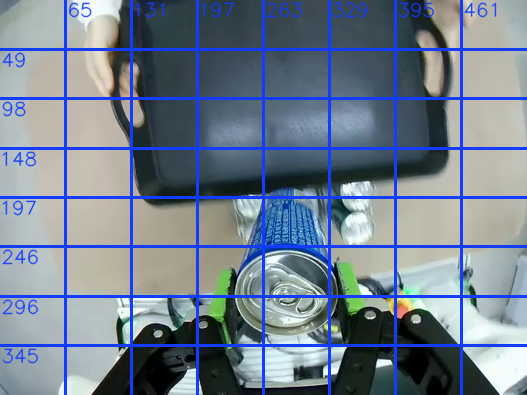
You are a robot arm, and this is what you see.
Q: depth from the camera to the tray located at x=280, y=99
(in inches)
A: roughly 13.4 inches
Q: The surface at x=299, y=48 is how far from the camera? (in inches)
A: roughly 12.7 inches
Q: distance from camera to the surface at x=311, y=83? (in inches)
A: roughly 13.1 inches
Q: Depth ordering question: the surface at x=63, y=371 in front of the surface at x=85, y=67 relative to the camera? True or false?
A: false
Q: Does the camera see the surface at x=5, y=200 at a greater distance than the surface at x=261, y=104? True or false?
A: true
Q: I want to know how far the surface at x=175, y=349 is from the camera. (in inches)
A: roughly 4.1 inches
